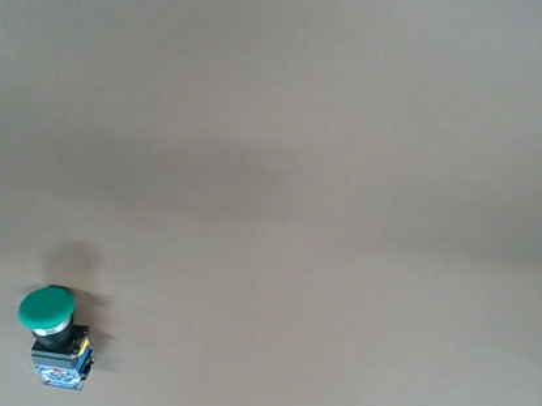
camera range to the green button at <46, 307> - 14 in
